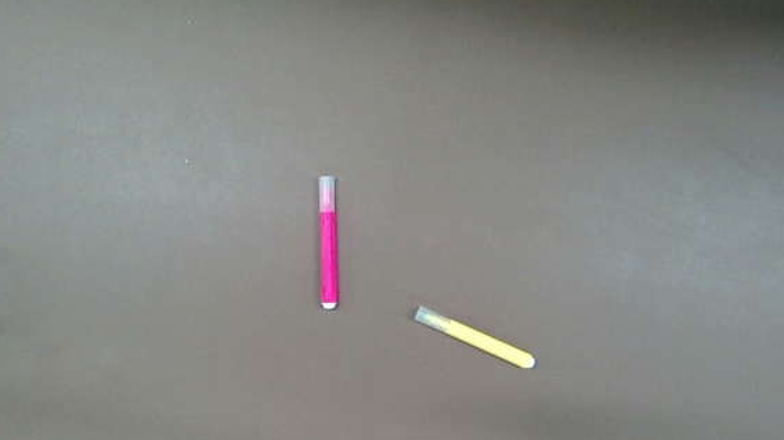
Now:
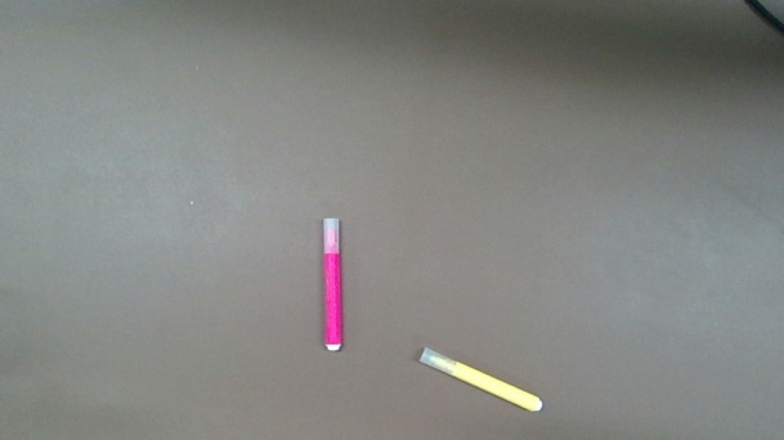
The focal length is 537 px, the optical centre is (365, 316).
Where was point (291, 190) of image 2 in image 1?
[285, 148]
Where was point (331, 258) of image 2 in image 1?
[326, 216]
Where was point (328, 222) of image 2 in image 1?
[323, 180]
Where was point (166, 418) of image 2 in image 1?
[164, 376]
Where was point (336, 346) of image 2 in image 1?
[332, 305]
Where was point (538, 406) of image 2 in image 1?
[531, 363]
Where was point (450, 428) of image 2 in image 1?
[443, 385]
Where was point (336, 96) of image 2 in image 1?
[331, 52]
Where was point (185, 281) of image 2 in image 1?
[181, 240]
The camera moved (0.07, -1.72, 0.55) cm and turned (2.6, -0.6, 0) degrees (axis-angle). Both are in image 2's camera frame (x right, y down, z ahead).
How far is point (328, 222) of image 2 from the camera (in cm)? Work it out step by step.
Match in image 1: (323, 180)
Lens distortion: small
With the camera's turn undone = (323, 180) rotated by (-2.6, 0.6, 0) degrees = (329, 206)
Parallax in y = 206 - 222 = -16 px
Pixels from centre = 206 - 316 = -110 px
Depth = (focal length * move down - pixels from centre * move ahead) / parallax = (537 * (-1.72) - (-110) * 0.55) / (-16) = (-923.64 - (-60.5)) / (-16) = -863.14 / (-16) = 53.9 cm
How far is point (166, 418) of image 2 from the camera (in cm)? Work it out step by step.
Match in image 1: (164, 376)
Lens distortion: small
With the camera's turn undone = (164, 376) rotated by (-2.6, 0.6, 0) degrees = (169, 401)
Parallax in y = 401 - 418 = -17 px
Pixels from centre = 401 - 316 = 85 px
Depth = (focal length * move down - pixels from centre * move ahead) / parallax = (537 * (-1.72) - 85 * 0.55) / (-17) = (-923.64 - 46.75) / (-17) = -970.39 / (-17) = 57.1 cm
